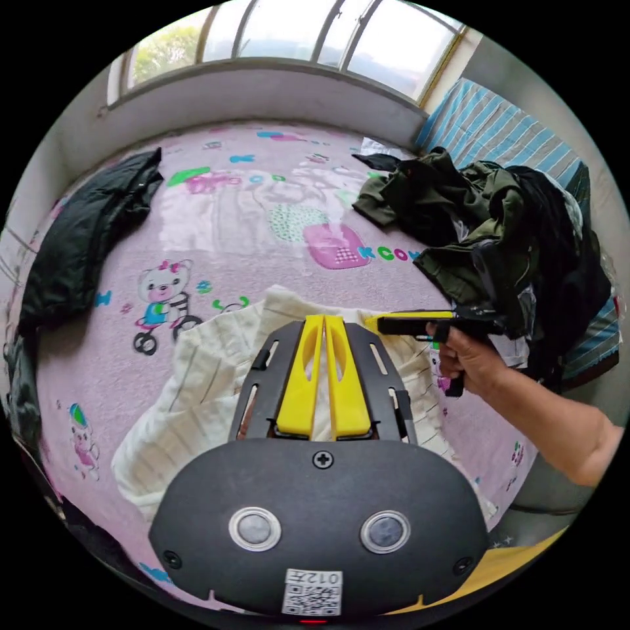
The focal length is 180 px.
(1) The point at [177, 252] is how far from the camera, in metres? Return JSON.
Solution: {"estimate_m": 0.263}
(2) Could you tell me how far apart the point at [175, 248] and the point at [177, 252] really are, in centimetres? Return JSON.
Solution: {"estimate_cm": 1.3}
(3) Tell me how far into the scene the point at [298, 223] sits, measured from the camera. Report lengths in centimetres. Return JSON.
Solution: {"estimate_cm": 34.5}
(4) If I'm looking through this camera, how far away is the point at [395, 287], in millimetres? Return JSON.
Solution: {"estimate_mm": 338}
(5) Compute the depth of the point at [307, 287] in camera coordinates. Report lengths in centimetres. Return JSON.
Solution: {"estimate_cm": 29.1}
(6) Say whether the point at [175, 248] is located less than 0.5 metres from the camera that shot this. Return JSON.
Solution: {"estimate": true}
